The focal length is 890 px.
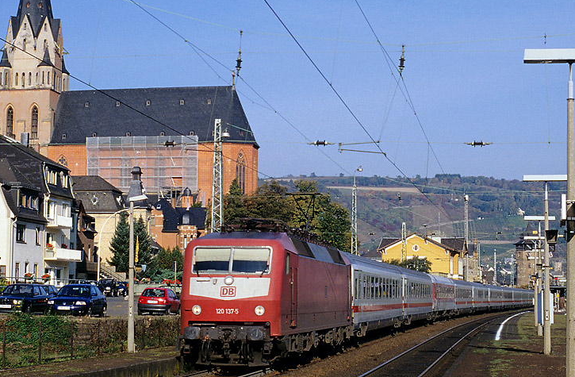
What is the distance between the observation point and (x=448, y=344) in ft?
118

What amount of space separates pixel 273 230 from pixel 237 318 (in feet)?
9.97

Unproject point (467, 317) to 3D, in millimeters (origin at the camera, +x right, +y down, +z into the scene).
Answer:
(15505, 11122, 77123)

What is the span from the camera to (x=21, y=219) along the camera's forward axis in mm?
68976

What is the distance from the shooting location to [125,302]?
59285mm

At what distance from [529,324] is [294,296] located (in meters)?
37.9

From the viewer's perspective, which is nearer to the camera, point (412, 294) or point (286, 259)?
point (286, 259)

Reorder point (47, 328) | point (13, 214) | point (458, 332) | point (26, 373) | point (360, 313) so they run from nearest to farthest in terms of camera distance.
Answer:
point (26, 373) → point (47, 328) → point (360, 313) → point (458, 332) → point (13, 214)

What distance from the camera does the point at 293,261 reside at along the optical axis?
74.8 ft

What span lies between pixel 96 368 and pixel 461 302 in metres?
54.7

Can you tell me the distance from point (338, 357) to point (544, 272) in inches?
318

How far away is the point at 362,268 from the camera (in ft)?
114

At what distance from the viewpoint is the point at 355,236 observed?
67284 mm

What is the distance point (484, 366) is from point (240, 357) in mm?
7437

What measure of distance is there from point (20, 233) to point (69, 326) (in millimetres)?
47483

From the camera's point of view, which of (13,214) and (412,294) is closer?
(412,294)

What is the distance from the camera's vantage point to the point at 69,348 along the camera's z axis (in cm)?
2406

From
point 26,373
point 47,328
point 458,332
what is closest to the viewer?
point 26,373

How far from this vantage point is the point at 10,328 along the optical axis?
25095 millimetres

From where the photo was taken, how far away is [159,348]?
2739 cm

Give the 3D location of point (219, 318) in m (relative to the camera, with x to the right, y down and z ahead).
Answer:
(-1.63, 3.11, 21.56)

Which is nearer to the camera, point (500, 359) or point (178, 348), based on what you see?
point (178, 348)

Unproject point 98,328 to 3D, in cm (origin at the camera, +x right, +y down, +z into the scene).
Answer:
(-518, 385, 2483)
